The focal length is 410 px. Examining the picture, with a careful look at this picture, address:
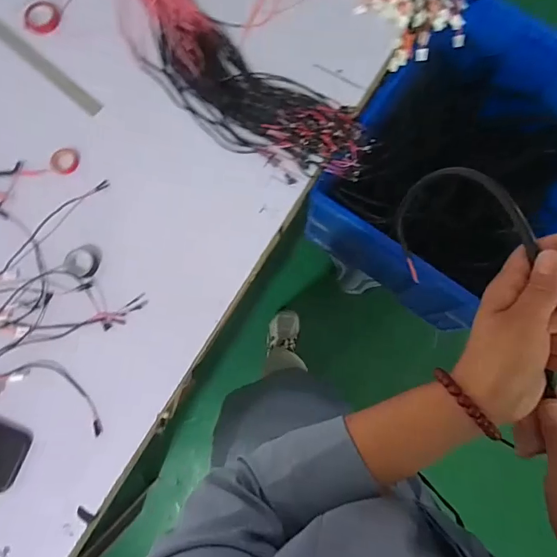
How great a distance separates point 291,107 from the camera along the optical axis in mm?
644

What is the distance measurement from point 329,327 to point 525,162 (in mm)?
668

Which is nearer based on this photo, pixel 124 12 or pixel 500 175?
pixel 124 12

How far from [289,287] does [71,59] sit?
858 millimetres

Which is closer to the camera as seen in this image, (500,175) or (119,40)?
(119,40)

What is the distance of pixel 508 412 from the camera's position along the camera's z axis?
27.2 centimetres

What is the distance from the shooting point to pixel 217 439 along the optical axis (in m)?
0.653

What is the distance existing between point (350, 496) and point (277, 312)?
1031 mm

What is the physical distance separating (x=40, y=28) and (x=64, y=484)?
0.759 m

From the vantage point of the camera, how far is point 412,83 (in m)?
0.833

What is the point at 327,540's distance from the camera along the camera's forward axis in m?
0.231

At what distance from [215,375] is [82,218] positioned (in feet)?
2.266

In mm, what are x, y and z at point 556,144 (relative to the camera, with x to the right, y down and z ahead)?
(537, -261, 787)

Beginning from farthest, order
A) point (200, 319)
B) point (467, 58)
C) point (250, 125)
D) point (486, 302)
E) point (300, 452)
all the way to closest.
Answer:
point (467, 58) → point (200, 319) → point (250, 125) → point (300, 452) → point (486, 302)

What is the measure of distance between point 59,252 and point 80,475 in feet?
1.086

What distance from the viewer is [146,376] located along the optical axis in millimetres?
697

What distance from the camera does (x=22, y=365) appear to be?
58.9 cm

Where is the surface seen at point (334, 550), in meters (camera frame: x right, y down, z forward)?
(0.029, 0.145, 0.225)

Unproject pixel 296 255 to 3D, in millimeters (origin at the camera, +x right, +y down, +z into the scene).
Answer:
(57, -75, 1302)

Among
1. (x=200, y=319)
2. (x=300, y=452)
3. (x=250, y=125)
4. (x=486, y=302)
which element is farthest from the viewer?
(x=200, y=319)

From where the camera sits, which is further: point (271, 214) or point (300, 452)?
point (271, 214)

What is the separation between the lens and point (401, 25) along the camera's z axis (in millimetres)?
669

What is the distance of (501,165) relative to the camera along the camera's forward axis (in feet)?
2.693
